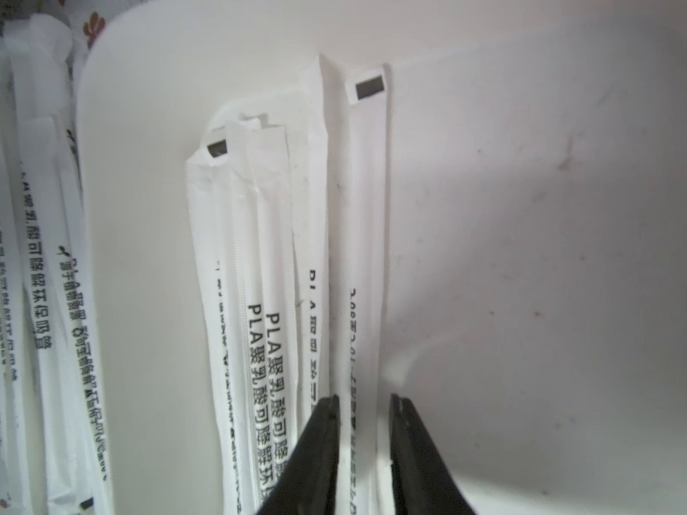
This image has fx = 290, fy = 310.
Operator: Which object, the surface at <363, 46> or the surface at <55, 131>, has more distance to the camera?
a. the surface at <55, 131>
b. the surface at <363, 46>
Robot: a
Operator: So is the surface at <315, 478> further from the camera than 0.14 meters, would you say?
a. No
b. Yes
Robot: a
Operator: At what distance from the camera does the surface at <233, 24> appear?
a. 0.088 meters
b. 0.044 meters
Robot: a
Operator: checking depth order, the surface at <624, 41> or the surface at <23, 265> nearer the camera?
a. the surface at <23, 265>
b. the surface at <624, 41>
Robot: b
